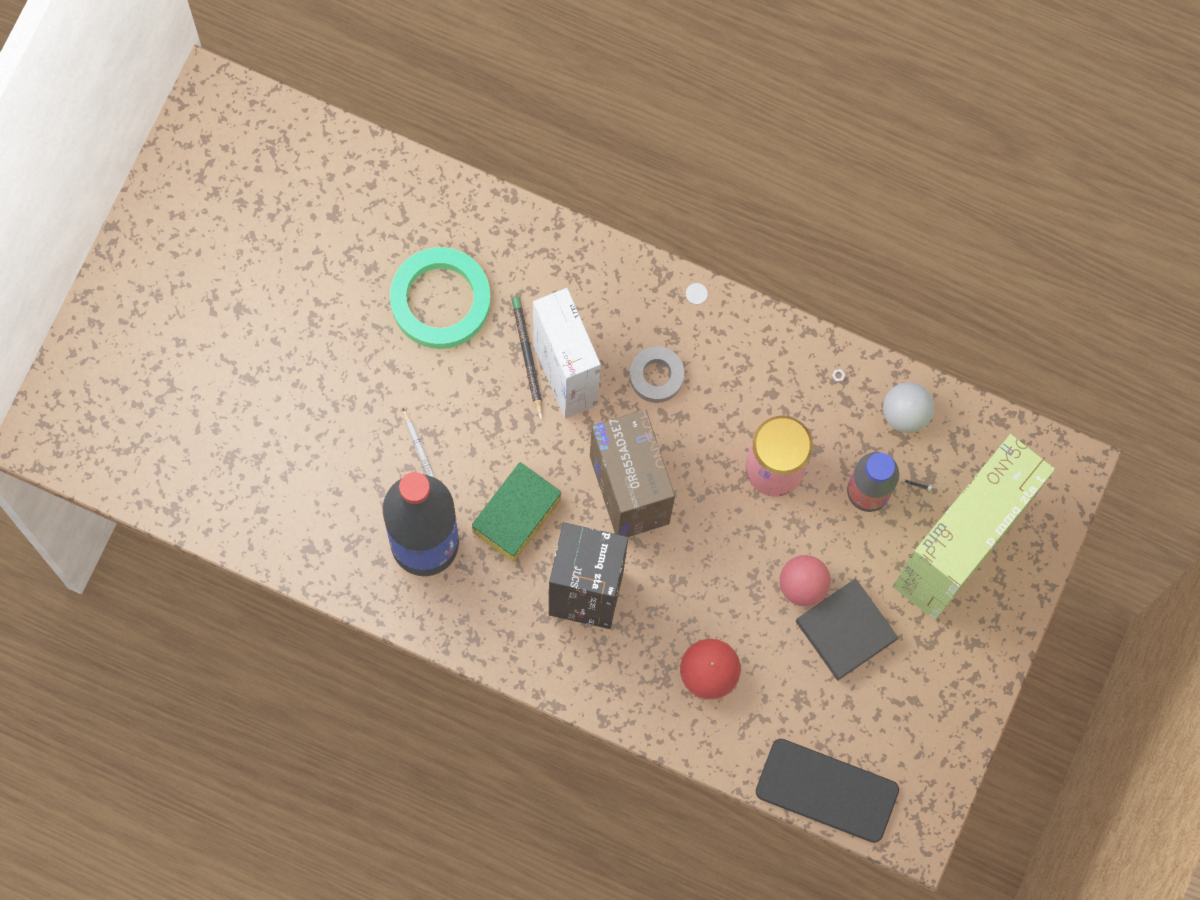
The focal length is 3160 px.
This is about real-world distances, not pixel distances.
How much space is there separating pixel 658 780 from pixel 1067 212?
3.249ft

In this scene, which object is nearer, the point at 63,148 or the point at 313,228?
the point at 63,148

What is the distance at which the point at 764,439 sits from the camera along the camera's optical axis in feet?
11.236

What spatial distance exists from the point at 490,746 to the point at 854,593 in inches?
36.54

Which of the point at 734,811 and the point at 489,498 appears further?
the point at 734,811

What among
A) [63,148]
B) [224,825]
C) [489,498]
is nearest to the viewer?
[63,148]

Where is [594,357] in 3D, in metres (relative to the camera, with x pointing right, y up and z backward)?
(-0.006, 0.099, -3.372)

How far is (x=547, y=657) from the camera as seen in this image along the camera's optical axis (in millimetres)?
3491

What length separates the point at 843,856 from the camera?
4254mm

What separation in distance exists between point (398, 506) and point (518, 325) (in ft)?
1.169

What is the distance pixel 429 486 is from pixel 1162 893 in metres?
0.858

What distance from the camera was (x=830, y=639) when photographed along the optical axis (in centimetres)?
348.0

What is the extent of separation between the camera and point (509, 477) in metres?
3.494

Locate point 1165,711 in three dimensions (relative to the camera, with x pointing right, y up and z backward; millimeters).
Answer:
(638, -295, -3571)

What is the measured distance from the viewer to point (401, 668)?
14.105ft

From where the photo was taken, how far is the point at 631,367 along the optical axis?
3.546 metres

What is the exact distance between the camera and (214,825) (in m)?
4.248
